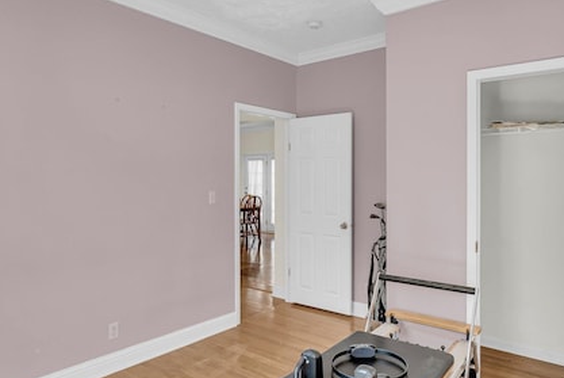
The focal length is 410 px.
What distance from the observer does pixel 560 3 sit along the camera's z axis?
242 cm

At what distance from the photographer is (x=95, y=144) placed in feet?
10.1

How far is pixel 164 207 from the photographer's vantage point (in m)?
3.50

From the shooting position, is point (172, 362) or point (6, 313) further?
point (172, 362)

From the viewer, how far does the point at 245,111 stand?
13.7 feet

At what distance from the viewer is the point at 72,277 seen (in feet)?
9.77

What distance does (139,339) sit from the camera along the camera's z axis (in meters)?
3.34

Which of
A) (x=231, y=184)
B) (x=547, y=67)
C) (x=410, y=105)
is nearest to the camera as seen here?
(x=547, y=67)

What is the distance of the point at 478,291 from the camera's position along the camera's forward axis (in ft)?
8.81

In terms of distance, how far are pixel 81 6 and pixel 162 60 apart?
68 centimetres

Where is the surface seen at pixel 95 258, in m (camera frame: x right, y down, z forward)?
(-1.34, 0.50, 3.09)

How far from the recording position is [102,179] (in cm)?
311

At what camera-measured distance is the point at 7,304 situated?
8.81ft

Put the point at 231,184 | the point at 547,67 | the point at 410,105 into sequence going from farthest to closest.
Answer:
the point at 231,184 → the point at 410,105 → the point at 547,67

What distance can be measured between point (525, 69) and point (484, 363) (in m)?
2.20

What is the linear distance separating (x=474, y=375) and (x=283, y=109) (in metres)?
3.12

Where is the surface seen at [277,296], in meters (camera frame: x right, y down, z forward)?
(-0.03, 1.28, 4.96)

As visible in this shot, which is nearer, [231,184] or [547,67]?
[547,67]

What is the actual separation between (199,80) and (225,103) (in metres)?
0.34

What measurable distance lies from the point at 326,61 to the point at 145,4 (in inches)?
77.5

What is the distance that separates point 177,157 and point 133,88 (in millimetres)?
656

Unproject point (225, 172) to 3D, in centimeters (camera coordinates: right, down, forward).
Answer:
(-53, -16, 395)
